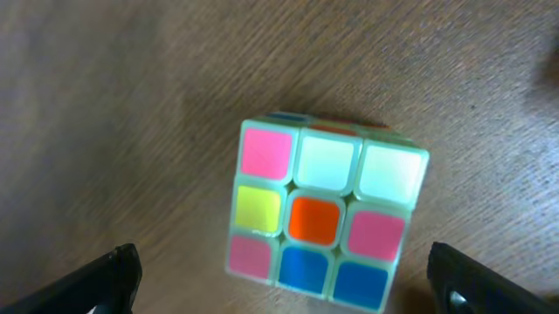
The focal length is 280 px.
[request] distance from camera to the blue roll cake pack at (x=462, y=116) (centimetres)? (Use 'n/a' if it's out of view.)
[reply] n/a
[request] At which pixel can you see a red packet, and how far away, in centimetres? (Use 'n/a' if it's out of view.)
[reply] n/a
[request] Point to the cube, then give the depth in centimetres. (Use 'n/a' if it's out of view.)
[reply] (x=327, y=221), 8.8 cm
